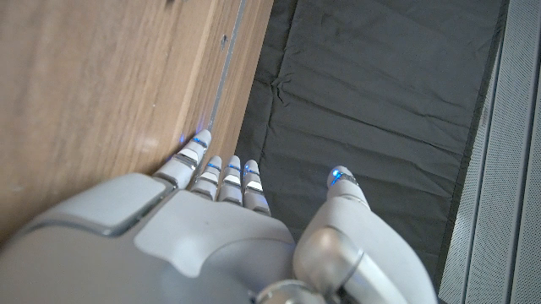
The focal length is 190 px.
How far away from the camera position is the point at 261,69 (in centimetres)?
58.5

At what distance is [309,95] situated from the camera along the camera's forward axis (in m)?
0.615

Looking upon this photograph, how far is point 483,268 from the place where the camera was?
3.616 ft

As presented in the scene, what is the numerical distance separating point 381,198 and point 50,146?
30.41 inches

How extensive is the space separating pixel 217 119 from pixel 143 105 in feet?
0.498

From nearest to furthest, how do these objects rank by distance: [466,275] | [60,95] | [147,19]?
[60,95] → [147,19] → [466,275]

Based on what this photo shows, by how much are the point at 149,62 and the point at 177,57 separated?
3.0 cm

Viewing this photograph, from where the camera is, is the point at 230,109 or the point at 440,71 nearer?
the point at 230,109

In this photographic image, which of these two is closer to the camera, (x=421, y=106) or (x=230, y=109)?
(x=230, y=109)

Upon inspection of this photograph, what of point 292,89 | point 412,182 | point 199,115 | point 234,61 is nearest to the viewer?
point 199,115

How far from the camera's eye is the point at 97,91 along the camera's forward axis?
0.248ft

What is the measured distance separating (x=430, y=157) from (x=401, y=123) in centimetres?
15.9

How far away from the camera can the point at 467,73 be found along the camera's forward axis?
69.6cm

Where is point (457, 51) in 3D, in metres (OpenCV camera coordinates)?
(0.706, -0.358, 0.693)

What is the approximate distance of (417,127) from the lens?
0.677m

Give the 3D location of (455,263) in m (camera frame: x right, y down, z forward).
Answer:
(1.249, 0.659, 1.243)

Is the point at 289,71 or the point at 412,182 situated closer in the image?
the point at 289,71

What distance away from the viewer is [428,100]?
0.684 m

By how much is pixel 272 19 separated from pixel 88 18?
0.649 meters

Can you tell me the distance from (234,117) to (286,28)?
0.416 m

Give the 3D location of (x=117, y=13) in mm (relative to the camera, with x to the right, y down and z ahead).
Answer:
(-60, -53, 76)

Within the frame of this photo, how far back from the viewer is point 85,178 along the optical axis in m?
0.080

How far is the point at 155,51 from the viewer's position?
0.103 meters
